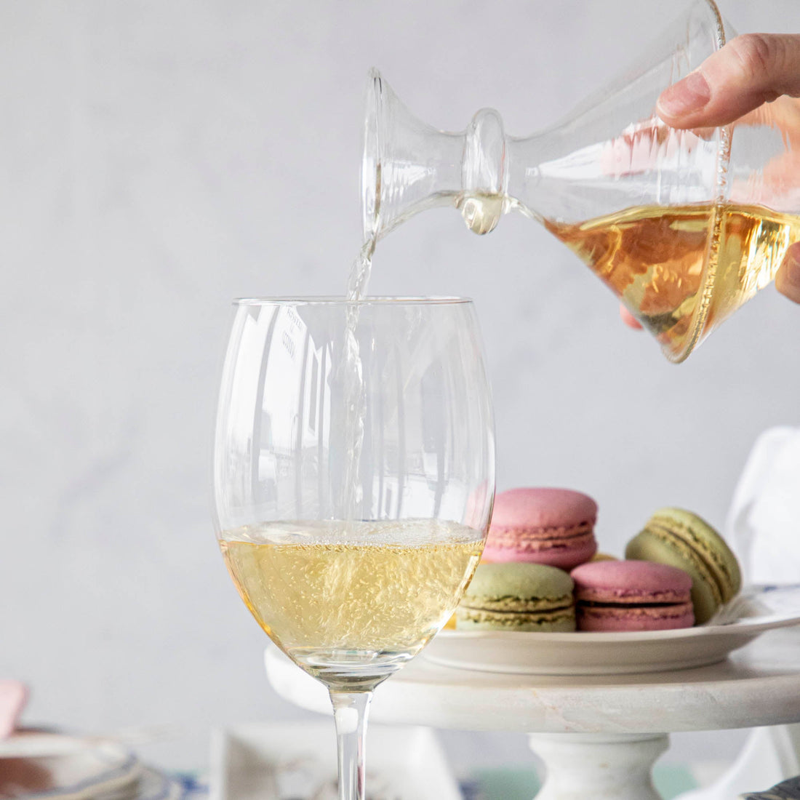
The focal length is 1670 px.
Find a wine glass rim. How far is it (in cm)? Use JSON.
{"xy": [351, 302], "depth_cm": 42.0}
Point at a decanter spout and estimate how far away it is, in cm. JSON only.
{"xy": [428, 166], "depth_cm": 50.4}
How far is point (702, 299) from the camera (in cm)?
49.7
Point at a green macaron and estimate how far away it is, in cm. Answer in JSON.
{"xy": [690, 557], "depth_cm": 68.0}
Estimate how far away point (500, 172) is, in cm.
50.7
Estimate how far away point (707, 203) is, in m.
0.490
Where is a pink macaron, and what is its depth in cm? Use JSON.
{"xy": [631, 596], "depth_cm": 62.1}
